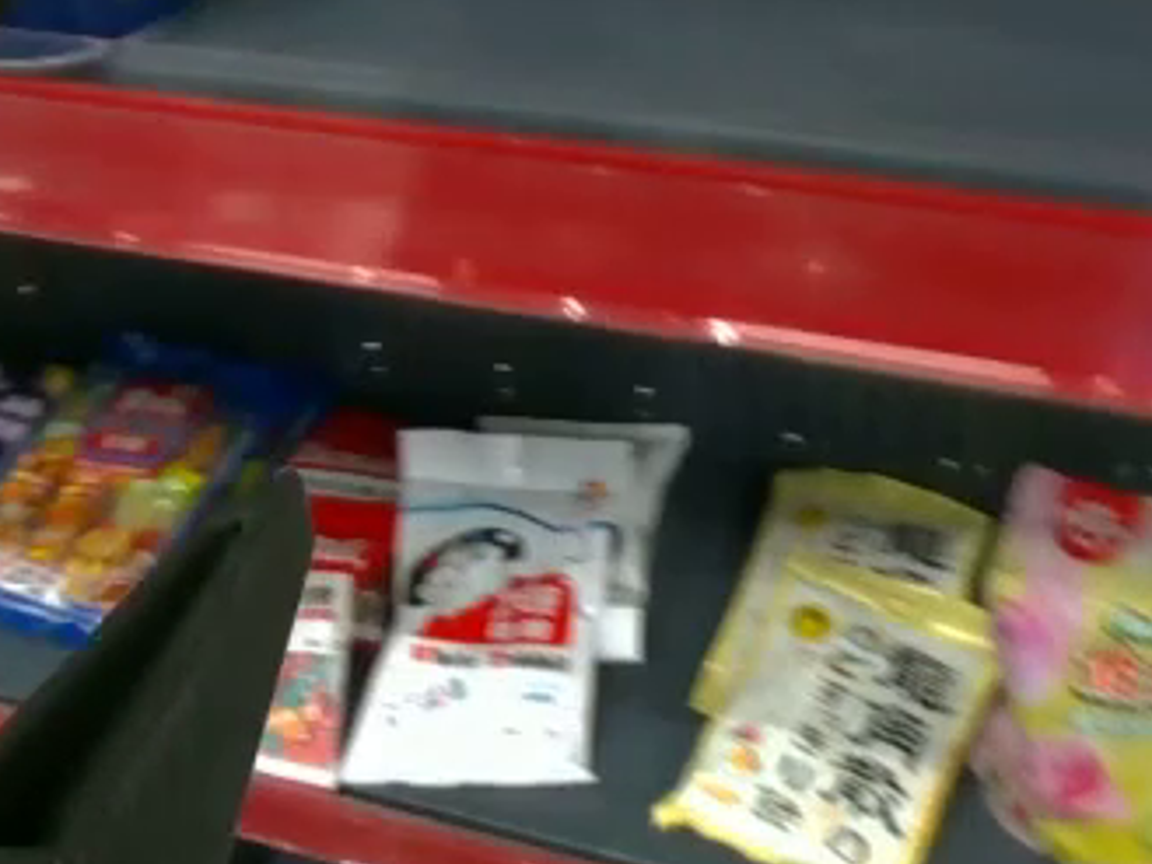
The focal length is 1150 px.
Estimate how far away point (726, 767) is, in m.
0.591
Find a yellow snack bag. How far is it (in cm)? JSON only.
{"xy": [821, 774], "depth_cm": 58.9}
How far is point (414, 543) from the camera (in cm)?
67.3
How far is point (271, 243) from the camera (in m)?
0.280
